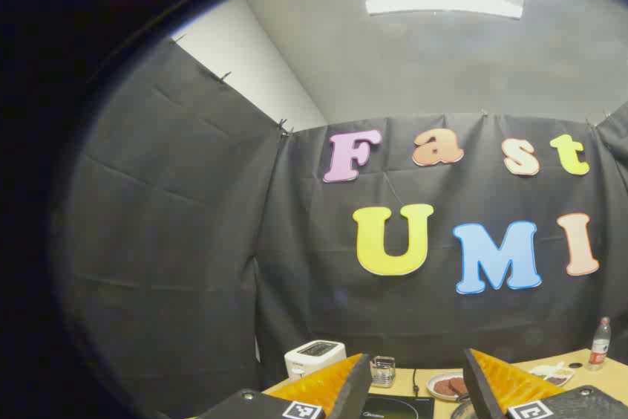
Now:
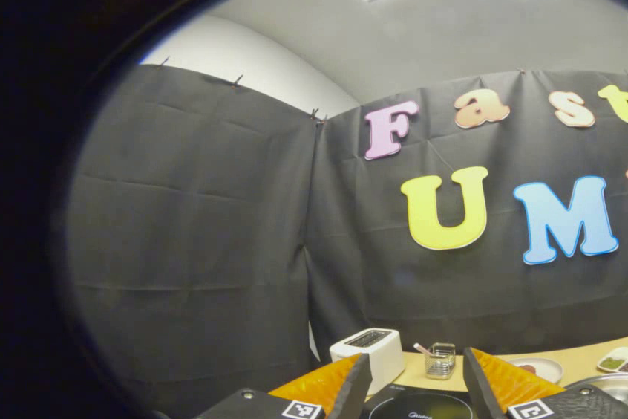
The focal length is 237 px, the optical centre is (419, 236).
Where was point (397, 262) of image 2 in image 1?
[342, 282]
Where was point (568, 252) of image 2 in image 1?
[496, 286]
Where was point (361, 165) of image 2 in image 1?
[319, 186]
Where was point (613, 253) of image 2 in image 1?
[536, 288]
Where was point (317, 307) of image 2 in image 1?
[263, 317]
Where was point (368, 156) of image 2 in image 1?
[326, 178]
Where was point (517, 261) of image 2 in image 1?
[450, 290]
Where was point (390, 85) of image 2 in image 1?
[360, 107]
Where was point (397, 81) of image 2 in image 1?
[368, 105]
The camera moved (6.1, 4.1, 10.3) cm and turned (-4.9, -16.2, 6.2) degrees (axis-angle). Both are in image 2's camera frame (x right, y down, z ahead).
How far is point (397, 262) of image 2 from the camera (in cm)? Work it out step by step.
Same point in image 1: (342, 282)
Lens distortion: too large to triangulate
Depth by eye ≈ 92.0 cm
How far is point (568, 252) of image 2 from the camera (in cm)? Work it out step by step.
Same point in image 1: (496, 286)
Lens distortion: too large to triangulate
Depth by eye ≈ 72.2 cm
